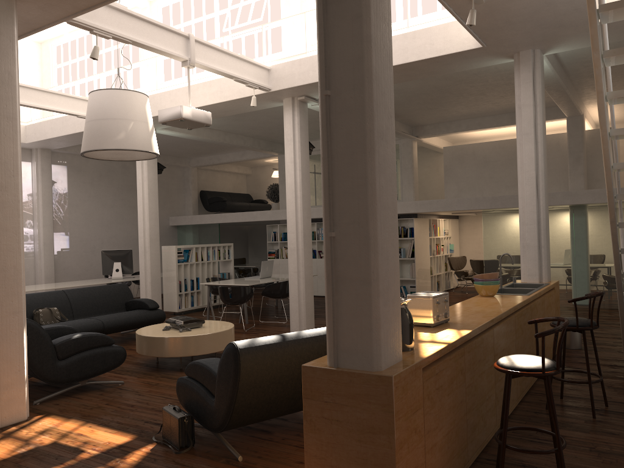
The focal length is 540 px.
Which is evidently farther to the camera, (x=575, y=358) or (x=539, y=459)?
(x=575, y=358)

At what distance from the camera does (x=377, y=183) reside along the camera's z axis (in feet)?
11.5

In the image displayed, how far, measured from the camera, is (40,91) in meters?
11.8

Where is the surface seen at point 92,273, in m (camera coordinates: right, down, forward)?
(-7.44, 1.36, 18.36)

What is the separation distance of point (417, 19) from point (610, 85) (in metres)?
4.76

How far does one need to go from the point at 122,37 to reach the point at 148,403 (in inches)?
202

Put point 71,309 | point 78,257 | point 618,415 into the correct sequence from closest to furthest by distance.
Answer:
point 618,415, point 71,309, point 78,257

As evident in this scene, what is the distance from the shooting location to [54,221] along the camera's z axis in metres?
17.2

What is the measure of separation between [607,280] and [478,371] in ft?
34.2

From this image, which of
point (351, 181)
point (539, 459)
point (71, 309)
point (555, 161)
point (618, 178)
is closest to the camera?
point (351, 181)

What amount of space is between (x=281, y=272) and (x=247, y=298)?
6.78m

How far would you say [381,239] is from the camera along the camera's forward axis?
355 cm

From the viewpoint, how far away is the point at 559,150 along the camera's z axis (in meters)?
15.0

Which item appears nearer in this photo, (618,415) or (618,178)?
(618,415)

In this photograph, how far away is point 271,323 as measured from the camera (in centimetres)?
1291

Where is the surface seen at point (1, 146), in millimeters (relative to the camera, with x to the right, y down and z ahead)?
(-3553, -1001, 6185)

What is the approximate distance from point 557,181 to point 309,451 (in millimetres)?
13606

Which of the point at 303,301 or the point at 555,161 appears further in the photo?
the point at 555,161

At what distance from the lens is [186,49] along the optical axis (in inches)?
353

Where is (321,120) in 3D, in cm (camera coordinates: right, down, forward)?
(6, -77, 367)

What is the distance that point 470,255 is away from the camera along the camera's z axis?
64.9 feet

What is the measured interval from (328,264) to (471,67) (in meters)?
7.39

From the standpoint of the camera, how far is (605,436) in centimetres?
531
